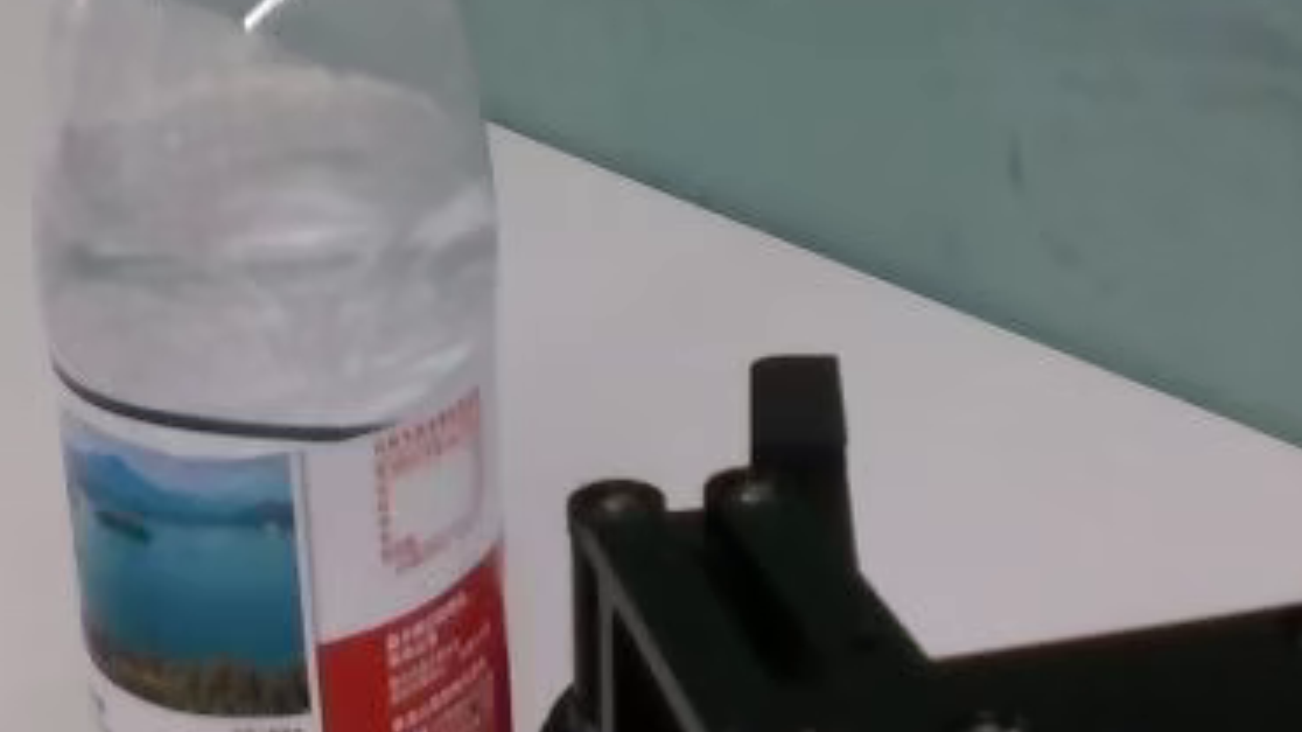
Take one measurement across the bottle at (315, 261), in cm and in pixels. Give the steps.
Physical size ≈ 6.2 cm
Endpoints: (40, 271), (495, 256)
Size in pixels = √((495 - 40)² + (271 - 256)²) = 455 px
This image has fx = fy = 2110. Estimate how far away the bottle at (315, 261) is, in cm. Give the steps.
Depth = focal length × physical size / size in pixels = 2110 × 6.2 / 455 = 28.8 cm
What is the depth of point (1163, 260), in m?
0.546
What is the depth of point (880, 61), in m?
0.598
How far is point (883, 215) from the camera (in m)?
0.612
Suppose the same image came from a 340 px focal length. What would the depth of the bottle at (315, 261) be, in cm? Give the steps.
Depth = focal length × physical size / size in pixels = 340 × 6.2 / 455 = 4.6 cm
